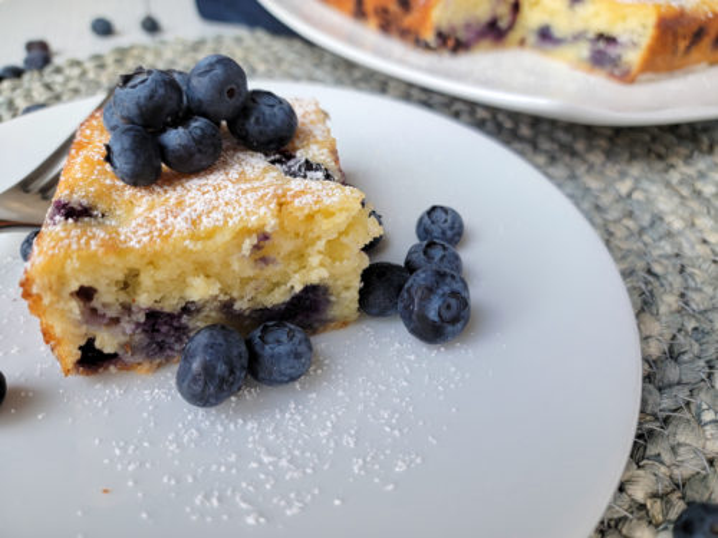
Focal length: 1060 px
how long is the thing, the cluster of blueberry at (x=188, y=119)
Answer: 4.1 centimetres.
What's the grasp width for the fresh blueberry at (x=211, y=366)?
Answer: 1.4 centimetres.
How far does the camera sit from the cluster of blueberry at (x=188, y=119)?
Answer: 24.5 centimetres.
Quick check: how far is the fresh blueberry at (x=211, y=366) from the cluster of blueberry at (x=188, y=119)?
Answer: 5.9 centimetres.
